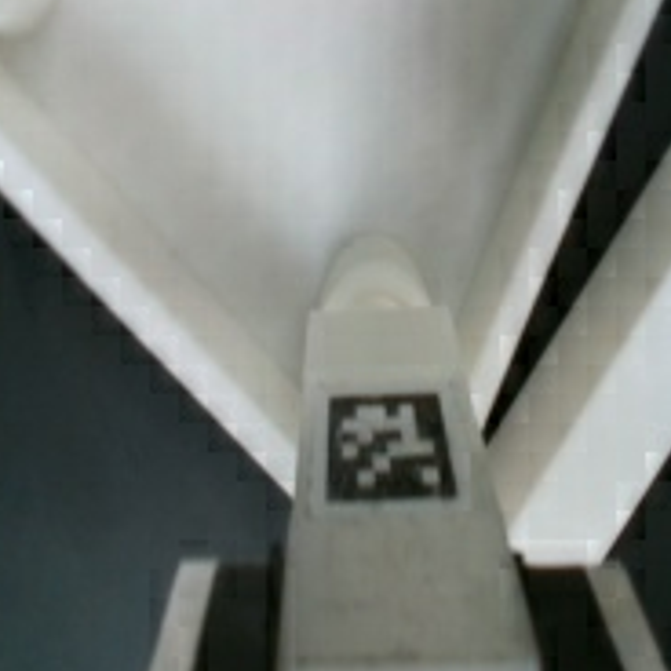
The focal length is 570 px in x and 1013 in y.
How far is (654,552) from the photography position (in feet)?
0.56

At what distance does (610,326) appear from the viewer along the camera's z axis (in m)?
0.14

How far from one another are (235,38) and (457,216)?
66 millimetres

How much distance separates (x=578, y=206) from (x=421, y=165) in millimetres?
45

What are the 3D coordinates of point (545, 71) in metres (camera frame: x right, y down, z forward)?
(0.056, -0.040, 0.151)

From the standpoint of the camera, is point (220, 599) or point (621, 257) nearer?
point (220, 599)

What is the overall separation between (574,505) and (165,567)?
0.12m

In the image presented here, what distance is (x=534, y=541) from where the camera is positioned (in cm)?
14.1

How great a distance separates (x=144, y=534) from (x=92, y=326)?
1.46 inches

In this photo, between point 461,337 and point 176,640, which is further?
point 461,337

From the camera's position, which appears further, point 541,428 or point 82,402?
point 82,402

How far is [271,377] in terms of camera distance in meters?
0.16

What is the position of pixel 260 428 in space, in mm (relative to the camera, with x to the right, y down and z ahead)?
(-18, 12, 139)

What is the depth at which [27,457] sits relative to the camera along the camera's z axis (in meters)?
0.17

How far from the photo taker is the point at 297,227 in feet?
0.52

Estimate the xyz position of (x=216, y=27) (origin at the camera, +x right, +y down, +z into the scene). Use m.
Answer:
(-0.031, -0.046, 0.153)

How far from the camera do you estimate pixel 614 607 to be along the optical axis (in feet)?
0.24

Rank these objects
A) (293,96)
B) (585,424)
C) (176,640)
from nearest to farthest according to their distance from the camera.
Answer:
1. (176,640)
2. (585,424)
3. (293,96)

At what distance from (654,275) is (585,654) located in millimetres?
84

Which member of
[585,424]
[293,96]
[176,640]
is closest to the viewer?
[176,640]

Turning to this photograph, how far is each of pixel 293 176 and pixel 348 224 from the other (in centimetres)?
1.7

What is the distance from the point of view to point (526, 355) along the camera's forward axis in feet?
0.54

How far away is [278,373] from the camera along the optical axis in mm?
161
